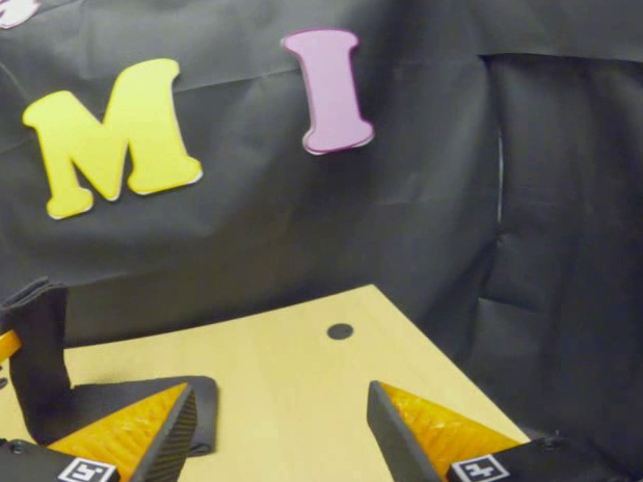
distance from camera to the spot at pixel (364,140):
70cm
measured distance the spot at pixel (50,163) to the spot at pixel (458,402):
92cm
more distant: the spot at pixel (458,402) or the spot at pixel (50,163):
the spot at pixel (50,163)
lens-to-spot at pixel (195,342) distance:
67cm
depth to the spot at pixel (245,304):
76cm
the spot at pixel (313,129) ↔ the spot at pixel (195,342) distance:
58cm
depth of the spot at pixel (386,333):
63cm
